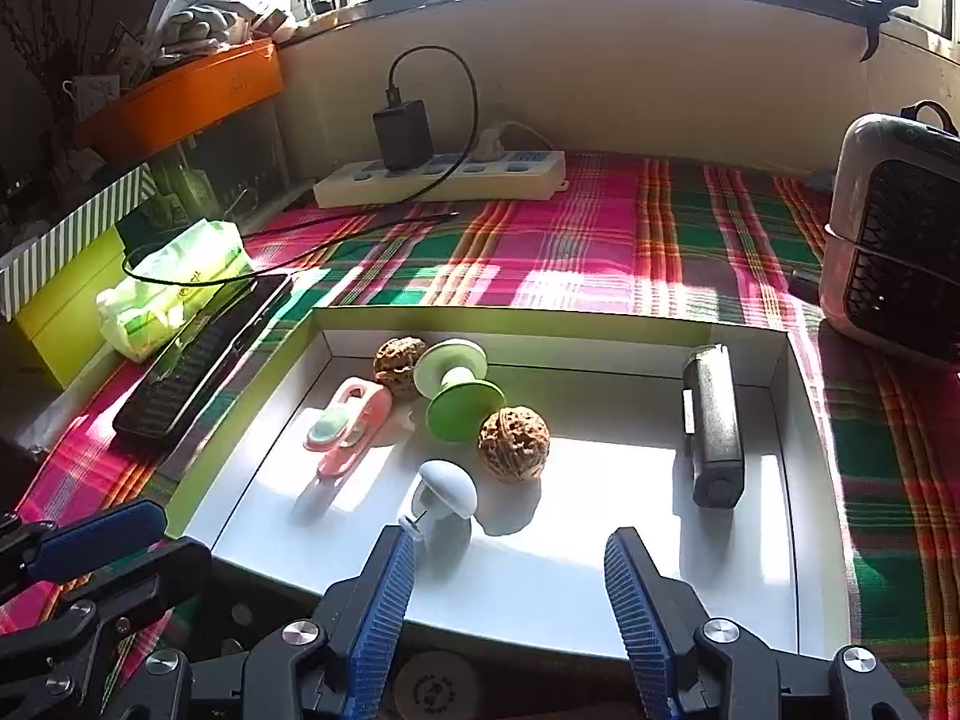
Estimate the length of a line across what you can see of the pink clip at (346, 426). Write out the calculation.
Actual size ~ 4.9 cm
Endpoints: (316, 471), (376, 384)
Apparent size = sqrt((376 - 316)**2 + (471 - 384)**2) = 106 px
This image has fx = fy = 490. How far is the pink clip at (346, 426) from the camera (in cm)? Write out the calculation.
Distance from the camera = focal length * actual size / apparent size = 490 * 4.9 / 106 = 22.7 cm
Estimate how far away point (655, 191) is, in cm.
39.5
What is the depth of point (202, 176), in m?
0.423
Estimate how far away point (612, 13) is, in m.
0.359
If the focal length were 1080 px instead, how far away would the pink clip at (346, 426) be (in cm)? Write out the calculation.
Distance from the camera = focal length * actual size / apparent size = 1080 * 4.9 / 106 = 49.9 cm
